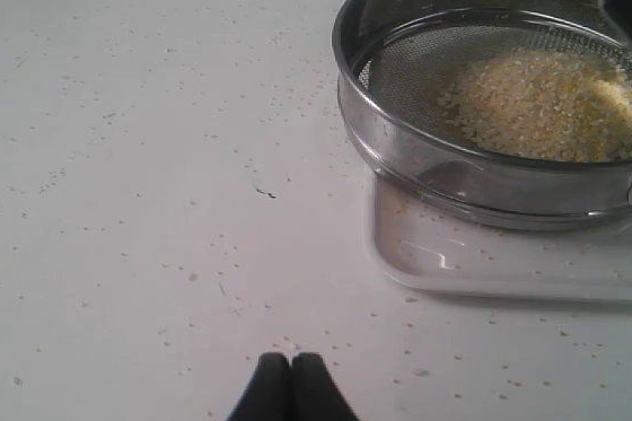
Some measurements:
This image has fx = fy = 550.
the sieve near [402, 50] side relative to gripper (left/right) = right
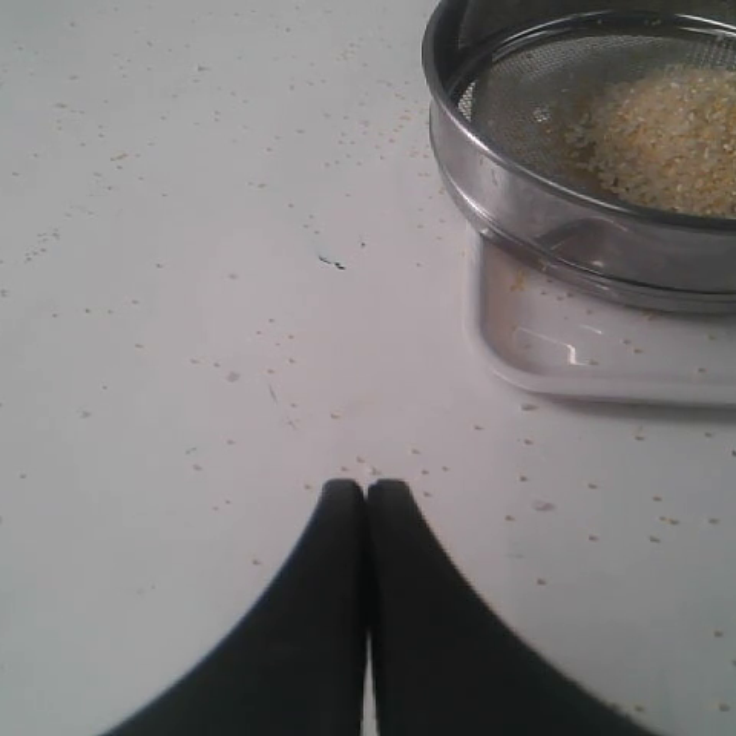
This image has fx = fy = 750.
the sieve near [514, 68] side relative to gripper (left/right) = right
